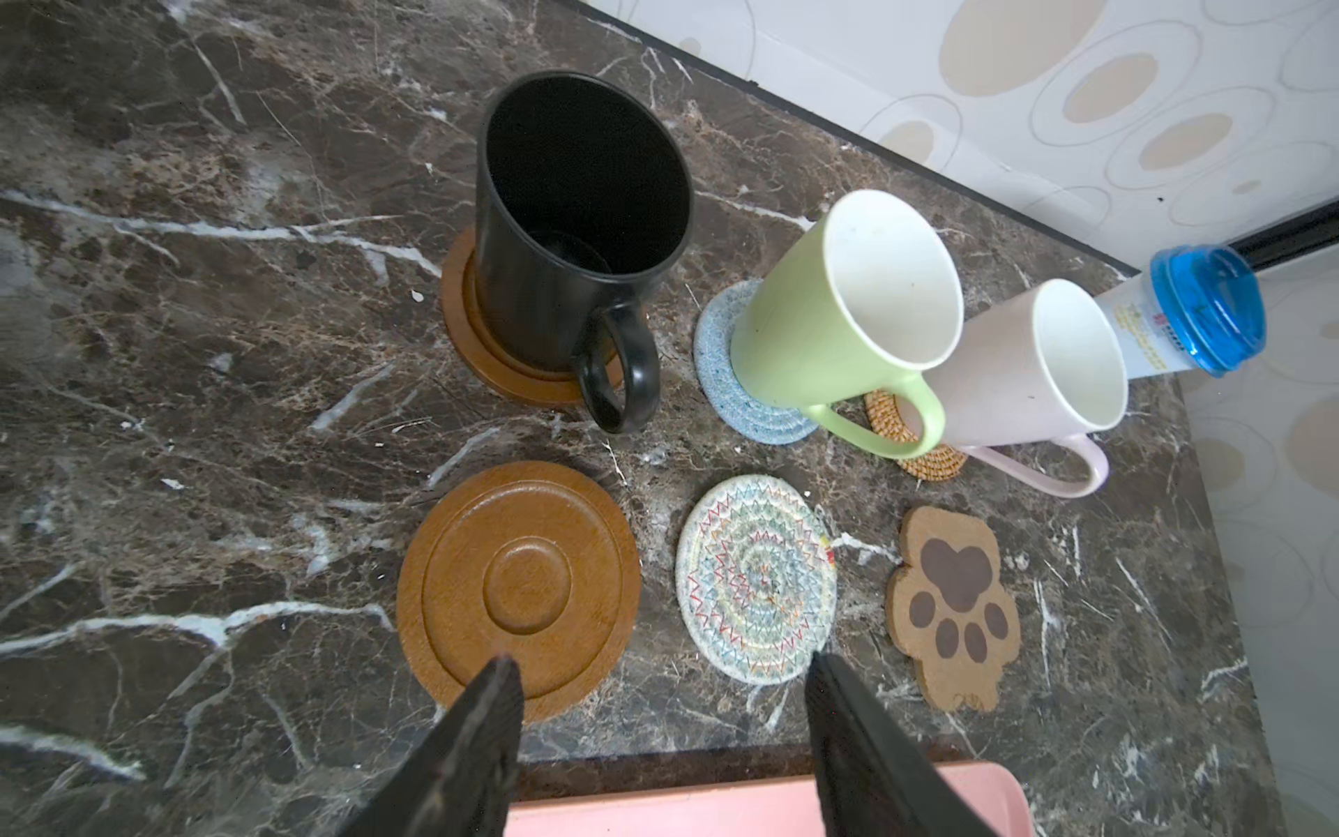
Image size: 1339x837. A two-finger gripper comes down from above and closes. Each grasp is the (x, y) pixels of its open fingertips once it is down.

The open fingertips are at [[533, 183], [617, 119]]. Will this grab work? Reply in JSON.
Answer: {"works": false, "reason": "slips"}

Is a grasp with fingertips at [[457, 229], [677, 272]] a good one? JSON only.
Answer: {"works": true}

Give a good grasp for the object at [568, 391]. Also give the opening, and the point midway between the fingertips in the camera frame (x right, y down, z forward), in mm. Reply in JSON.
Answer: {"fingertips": [[465, 178], [669, 289]], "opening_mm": 90, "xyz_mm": [-37, -70, 194]}

